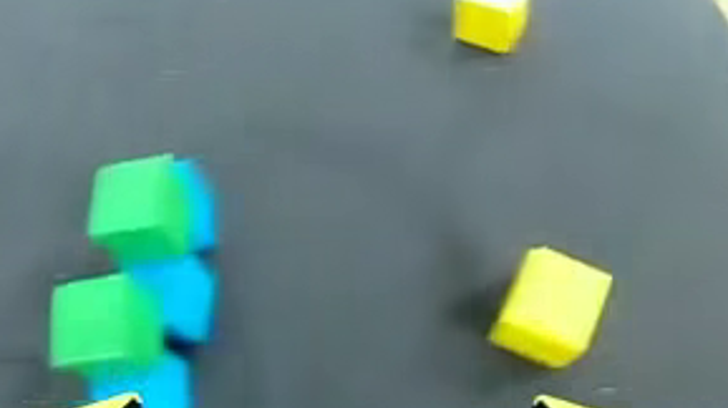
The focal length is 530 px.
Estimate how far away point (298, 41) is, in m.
0.291
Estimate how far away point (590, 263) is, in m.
0.206
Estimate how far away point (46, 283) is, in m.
0.243
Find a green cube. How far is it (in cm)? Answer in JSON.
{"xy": [139, 222], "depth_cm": 18.0}
